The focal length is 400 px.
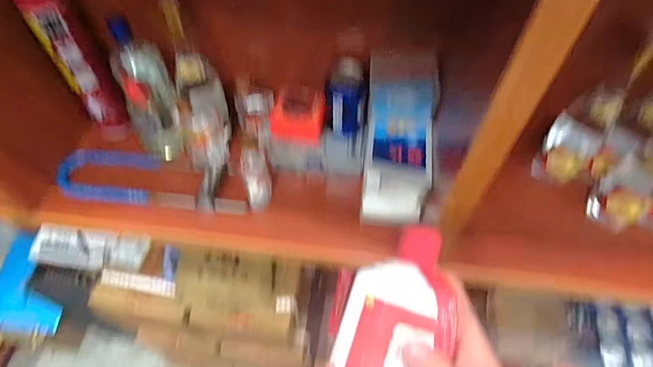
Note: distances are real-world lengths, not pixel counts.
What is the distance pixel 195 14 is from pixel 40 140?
0.33m

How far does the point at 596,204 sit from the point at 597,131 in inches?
5.12

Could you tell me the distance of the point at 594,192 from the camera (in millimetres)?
662

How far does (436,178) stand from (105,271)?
81.2cm

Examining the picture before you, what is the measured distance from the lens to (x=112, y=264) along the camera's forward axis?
3.134 ft

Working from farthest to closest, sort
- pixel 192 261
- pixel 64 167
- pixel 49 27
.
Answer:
pixel 192 261
pixel 64 167
pixel 49 27

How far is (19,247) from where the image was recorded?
1.33 metres

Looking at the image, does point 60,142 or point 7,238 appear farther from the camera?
point 7,238

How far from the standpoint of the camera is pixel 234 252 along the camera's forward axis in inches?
35.57

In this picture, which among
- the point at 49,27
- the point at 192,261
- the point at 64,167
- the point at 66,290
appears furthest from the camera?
the point at 66,290

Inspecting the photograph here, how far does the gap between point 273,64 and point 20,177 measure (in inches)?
17.23

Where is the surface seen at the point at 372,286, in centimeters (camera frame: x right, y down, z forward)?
(3.4, 7.6, 29.5)

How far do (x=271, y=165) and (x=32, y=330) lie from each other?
124.8 centimetres

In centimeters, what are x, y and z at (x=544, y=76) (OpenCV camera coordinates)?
(16.4, -8.0, 30.2)

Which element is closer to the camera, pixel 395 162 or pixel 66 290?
pixel 395 162

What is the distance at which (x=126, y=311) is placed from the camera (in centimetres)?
94.1

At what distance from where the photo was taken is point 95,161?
723 mm

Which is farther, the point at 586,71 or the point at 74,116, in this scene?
the point at 74,116

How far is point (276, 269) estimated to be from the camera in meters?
0.94

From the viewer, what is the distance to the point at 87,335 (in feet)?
4.95

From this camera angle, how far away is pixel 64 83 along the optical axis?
675 millimetres

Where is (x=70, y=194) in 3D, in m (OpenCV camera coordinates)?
(-0.433, 0.019, 0.680)

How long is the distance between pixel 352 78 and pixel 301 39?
0.420 feet
